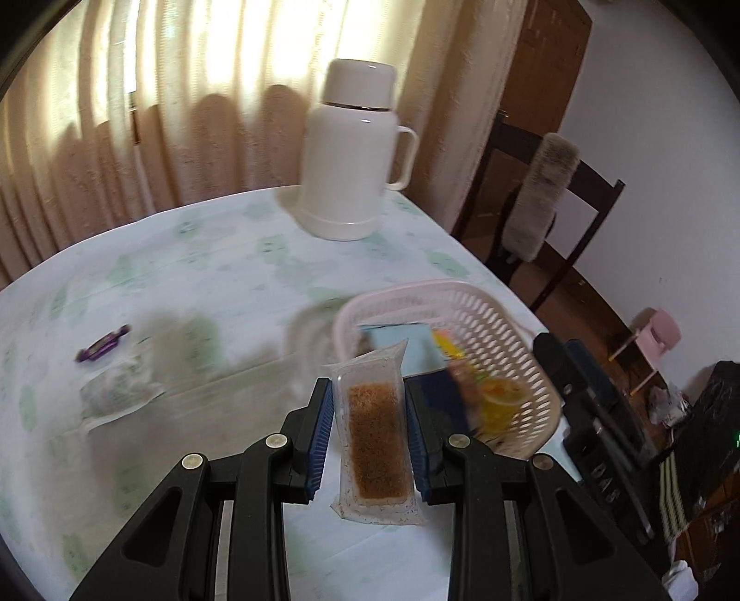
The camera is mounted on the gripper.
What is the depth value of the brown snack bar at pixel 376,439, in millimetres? 106 mm.
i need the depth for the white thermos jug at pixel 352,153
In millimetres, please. 297 mm.
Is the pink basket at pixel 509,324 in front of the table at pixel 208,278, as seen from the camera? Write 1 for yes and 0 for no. 1
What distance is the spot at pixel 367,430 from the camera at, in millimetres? 107 mm.
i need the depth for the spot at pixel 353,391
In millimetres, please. 115 mm.
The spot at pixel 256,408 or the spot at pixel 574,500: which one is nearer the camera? The spot at pixel 574,500.
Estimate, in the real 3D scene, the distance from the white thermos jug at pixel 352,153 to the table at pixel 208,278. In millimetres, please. 224 mm.
